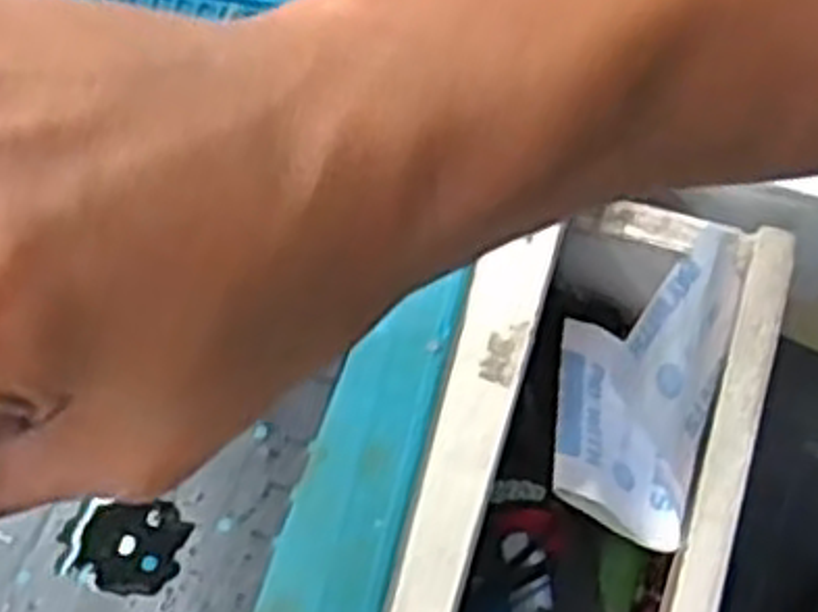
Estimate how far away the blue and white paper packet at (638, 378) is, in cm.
46.4
